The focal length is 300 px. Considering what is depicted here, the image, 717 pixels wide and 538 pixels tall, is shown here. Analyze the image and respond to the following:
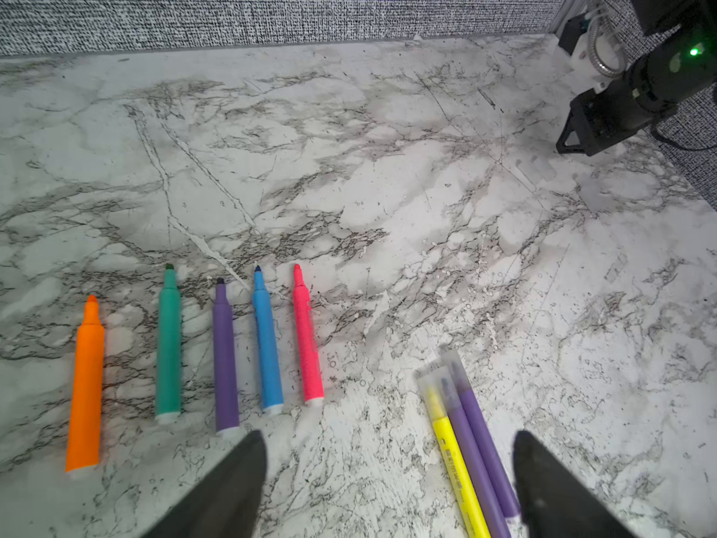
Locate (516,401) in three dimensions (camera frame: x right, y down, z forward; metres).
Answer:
(0.151, 0.119, 0.271)

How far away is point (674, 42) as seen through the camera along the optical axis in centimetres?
25.8

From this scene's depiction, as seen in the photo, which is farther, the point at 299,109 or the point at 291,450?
the point at 299,109

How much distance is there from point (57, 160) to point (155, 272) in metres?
0.152

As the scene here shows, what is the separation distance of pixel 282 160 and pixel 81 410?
26.7 centimetres

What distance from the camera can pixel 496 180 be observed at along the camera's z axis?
0.394 meters

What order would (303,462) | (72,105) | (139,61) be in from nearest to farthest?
(303,462) < (72,105) < (139,61)

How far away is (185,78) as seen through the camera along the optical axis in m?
0.390

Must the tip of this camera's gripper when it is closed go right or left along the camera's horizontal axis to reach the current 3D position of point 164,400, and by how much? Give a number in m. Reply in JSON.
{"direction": "left", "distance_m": 0.148}

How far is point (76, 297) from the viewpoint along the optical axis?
26.7 centimetres

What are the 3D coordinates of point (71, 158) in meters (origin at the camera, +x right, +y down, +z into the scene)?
(-0.275, -0.100, 0.321)

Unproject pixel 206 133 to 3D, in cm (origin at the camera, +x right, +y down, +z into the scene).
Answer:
(-16.8, -14.3, 35.9)

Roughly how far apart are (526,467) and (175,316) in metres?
0.266

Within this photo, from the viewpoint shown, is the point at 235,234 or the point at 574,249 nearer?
the point at 235,234

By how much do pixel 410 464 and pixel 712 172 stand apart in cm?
71.4

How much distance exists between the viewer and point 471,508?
8.76 inches

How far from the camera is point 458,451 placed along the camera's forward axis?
0.781 feet

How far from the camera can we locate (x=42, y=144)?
1.064 ft

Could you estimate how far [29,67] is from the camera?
1.191ft

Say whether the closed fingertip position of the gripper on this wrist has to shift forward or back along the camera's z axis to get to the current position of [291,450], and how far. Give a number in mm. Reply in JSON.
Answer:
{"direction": "forward", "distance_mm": 142}

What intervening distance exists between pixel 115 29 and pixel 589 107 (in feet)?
1.947

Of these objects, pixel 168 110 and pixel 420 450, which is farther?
pixel 168 110

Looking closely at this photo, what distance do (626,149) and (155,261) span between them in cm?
68.9

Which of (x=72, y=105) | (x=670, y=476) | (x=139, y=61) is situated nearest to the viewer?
(x=670, y=476)

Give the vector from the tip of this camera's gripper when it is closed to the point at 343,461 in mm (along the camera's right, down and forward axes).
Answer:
(-20, 90, 142)

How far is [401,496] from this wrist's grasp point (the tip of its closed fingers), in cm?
18.0

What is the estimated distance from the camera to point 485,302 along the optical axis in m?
0.312
